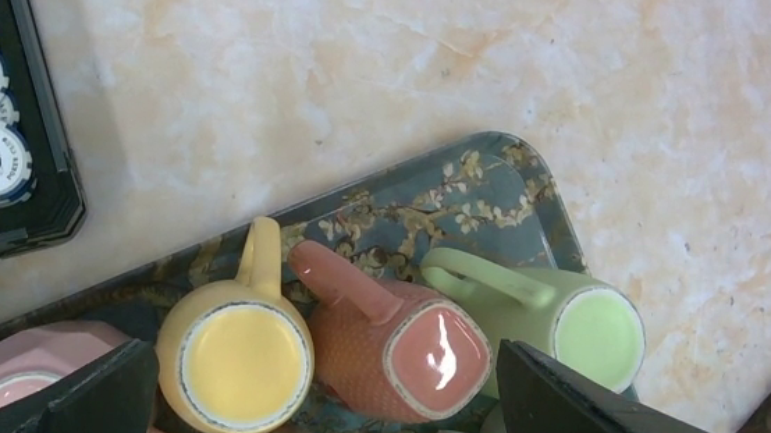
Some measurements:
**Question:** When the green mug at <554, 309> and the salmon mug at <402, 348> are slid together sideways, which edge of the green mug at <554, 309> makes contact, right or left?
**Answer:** left

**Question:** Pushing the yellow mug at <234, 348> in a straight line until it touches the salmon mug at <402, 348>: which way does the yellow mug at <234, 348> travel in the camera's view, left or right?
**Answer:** right

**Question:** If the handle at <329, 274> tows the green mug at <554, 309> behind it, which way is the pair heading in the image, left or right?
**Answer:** left

